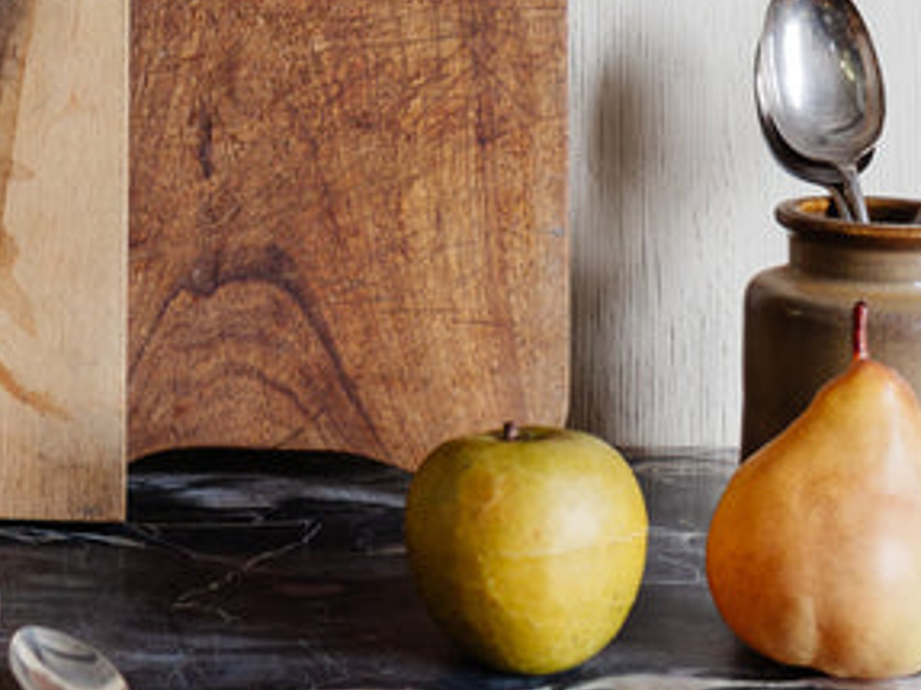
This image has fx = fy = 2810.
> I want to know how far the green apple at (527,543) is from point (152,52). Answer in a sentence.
The distance is about 0.270 m.
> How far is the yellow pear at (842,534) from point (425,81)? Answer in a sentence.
I'd say 0.253 m.
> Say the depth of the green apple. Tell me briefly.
Roughly 0.844 m.
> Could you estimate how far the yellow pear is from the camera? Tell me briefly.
About 0.851 m from the camera.
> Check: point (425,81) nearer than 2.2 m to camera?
Yep.
